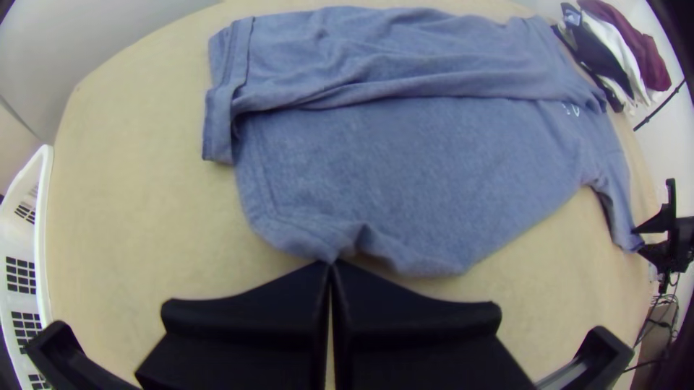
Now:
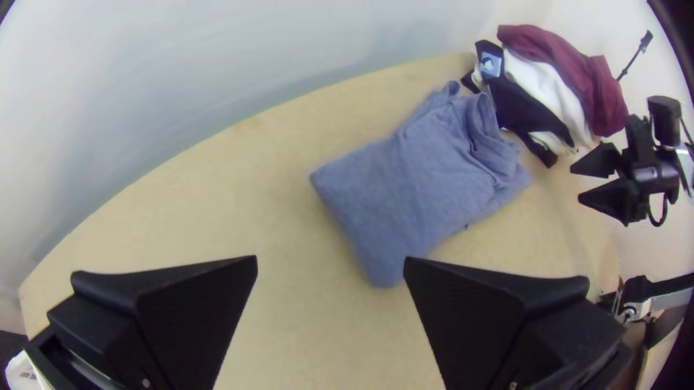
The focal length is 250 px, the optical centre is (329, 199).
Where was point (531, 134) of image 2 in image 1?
[602, 79]
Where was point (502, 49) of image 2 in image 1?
[580, 11]
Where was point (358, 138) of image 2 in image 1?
[487, 14]
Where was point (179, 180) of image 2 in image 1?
out of view
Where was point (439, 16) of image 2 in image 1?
out of view
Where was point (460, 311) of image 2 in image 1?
on the gripper
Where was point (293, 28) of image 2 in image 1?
out of view
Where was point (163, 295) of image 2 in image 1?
on the gripper
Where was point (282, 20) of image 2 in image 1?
out of view
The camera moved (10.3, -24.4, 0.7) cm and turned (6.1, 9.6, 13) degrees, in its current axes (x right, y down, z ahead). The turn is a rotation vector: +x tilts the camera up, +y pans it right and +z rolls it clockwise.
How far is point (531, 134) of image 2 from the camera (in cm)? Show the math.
Match in image 1: (602, 79)
Lens distortion: too large to triangulate
Depth by eye: about 35.8 cm
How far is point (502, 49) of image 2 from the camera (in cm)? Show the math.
Match in image 1: (580, 11)
Lens distortion: too large to triangulate
Depth by eye: about 32.6 cm
